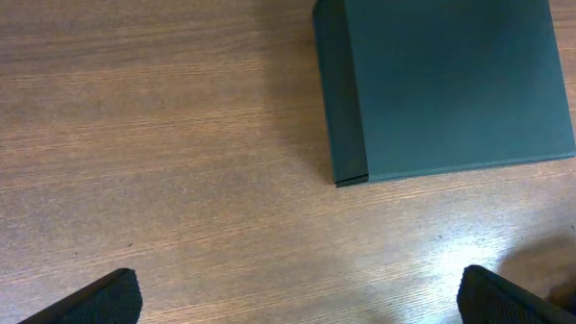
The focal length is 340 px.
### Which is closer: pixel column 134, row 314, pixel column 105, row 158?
Pixel column 134, row 314.

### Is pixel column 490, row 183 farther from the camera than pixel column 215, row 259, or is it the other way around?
Pixel column 490, row 183.

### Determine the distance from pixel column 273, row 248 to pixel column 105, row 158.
Around 16.7 cm.

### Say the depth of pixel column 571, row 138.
Around 28.9 cm.

